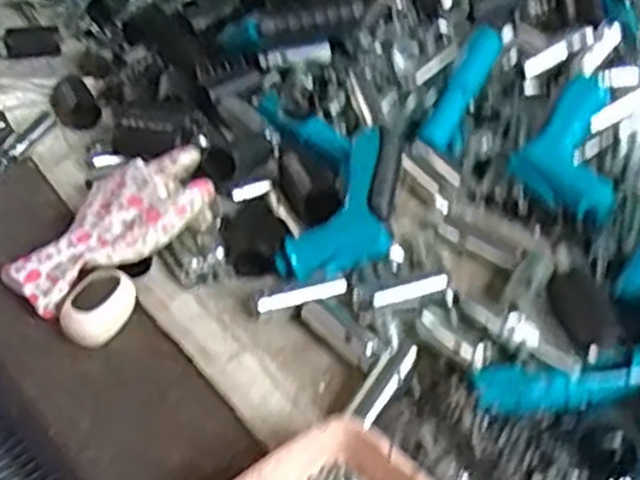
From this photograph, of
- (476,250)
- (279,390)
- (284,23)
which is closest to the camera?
(279,390)

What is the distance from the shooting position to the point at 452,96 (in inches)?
31.59

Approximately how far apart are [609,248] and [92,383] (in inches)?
15.81

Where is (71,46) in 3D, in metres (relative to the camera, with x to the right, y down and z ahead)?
(-0.292, -0.227, 0.937)

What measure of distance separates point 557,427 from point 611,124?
0.350m

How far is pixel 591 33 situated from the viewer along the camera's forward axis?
80.7 centimetres

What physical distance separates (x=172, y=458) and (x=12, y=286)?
194mm

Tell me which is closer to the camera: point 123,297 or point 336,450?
point 336,450

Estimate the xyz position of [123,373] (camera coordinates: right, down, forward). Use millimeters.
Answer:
(-140, 96, 564)

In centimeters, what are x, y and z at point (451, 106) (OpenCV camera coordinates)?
(11.7, -12.2, 79.8)

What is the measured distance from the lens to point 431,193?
2.462ft

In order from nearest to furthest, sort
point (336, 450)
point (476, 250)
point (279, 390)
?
1. point (336, 450)
2. point (279, 390)
3. point (476, 250)

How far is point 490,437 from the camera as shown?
20.56 inches

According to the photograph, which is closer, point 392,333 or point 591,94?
point 392,333

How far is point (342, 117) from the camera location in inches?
31.18

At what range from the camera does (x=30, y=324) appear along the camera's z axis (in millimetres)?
591

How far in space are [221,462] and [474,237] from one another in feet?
0.945

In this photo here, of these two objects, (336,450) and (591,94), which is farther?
(591,94)

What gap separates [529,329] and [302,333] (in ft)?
0.511

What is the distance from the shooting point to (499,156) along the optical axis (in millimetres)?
765

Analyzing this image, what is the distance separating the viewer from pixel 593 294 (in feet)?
1.953

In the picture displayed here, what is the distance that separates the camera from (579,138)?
28.74 inches

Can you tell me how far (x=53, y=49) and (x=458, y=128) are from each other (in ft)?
1.562
